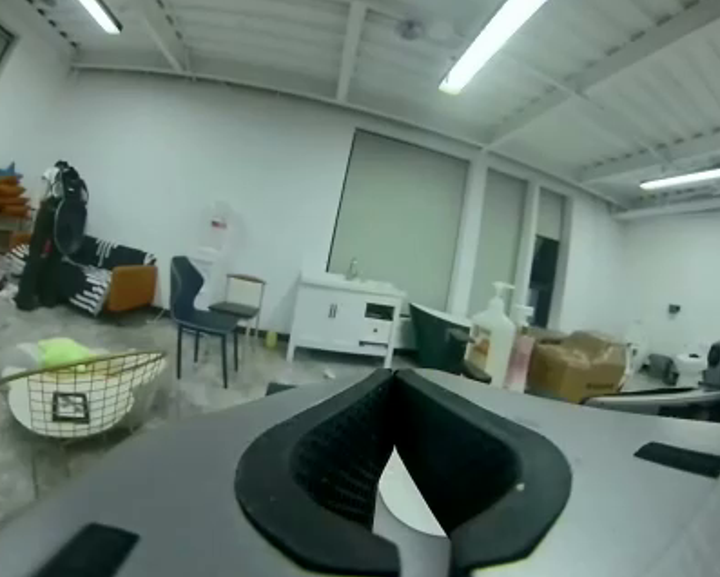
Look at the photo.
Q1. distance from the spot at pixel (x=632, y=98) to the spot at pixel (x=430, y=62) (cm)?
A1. It comes to 202.8 cm.

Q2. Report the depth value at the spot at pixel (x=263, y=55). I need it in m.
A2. Around 2.157 m.

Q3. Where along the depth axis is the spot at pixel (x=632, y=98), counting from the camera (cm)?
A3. Around 142.7 cm.

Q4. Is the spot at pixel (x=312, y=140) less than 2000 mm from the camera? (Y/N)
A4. N

